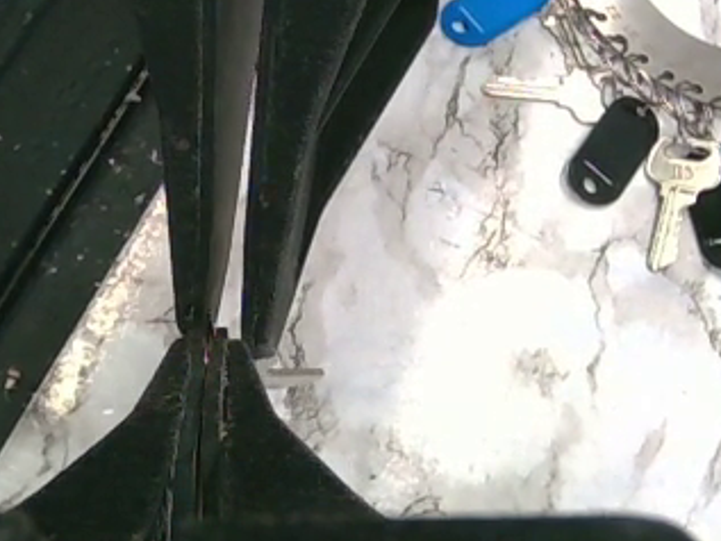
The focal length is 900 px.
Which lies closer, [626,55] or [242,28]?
[242,28]

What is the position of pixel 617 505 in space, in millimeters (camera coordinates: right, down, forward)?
(79, 73, 292)

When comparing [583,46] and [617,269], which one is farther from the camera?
[583,46]

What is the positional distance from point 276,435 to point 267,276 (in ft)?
0.139

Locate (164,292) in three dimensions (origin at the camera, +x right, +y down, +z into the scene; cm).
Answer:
(-6.4, 0.7, 28.8)

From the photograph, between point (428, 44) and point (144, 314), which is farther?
point (428, 44)

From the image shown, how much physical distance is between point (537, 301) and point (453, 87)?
86mm

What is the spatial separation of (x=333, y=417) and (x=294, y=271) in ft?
0.478

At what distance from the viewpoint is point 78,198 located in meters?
0.297

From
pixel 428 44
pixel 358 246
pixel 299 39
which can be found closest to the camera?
pixel 299 39

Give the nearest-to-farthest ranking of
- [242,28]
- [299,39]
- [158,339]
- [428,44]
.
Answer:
[299,39], [242,28], [158,339], [428,44]

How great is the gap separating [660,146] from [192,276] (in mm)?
243

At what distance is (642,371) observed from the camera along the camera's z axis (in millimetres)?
309

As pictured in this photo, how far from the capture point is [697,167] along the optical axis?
0.333 m

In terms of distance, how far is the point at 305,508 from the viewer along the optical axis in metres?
0.082

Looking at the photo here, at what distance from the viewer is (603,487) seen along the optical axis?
29.3 centimetres

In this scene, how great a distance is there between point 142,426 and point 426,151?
233mm

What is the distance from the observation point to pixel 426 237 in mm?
312

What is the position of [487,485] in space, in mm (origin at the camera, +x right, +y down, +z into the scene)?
(39, 66, 286)

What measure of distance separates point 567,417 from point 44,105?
0.679ft

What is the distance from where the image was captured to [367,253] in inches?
12.06

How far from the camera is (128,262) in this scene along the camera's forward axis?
289mm

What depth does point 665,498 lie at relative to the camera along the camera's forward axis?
0.295 meters
